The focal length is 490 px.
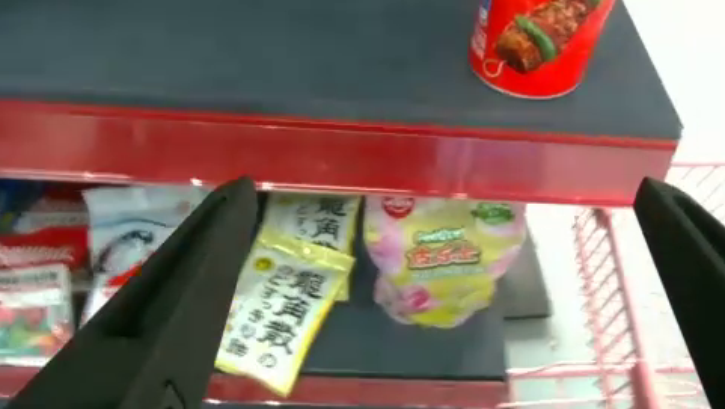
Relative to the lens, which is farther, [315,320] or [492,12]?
[315,320]

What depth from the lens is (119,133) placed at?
259mm

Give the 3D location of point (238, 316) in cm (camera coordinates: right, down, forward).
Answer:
(-14.5, 13.2, 59.8)

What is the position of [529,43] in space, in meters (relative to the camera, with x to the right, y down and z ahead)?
(0.080, -0.078, 0.233)

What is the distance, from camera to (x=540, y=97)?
255mm

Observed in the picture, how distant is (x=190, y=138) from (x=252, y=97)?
37 mm

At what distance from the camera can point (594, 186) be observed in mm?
257

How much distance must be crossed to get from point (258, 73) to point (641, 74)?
0.21 metres

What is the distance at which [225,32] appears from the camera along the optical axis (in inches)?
11.41

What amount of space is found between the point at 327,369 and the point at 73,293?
319 millimetres

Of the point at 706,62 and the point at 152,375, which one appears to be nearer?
the point at 152,375

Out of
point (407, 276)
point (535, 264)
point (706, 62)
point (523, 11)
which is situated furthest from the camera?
point (706, 62)

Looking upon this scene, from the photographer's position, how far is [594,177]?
0.837 feet

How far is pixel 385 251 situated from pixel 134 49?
318 millimetres

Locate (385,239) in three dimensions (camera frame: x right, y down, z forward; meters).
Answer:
(0.024, 0.037, 0.518)

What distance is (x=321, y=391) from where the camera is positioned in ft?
1.92

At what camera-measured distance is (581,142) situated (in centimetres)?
24.6

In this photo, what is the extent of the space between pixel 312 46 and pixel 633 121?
178 millimetres

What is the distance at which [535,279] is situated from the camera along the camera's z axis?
3.989 ft

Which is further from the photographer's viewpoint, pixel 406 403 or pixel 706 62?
pixel 706 62

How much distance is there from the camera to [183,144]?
0.26 metres

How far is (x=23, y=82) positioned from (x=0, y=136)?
0.03m

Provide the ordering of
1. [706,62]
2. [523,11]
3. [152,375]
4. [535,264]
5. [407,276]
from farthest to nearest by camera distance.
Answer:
[706,62] → [535,264] → [407,276] → [523,11] → [152,375]
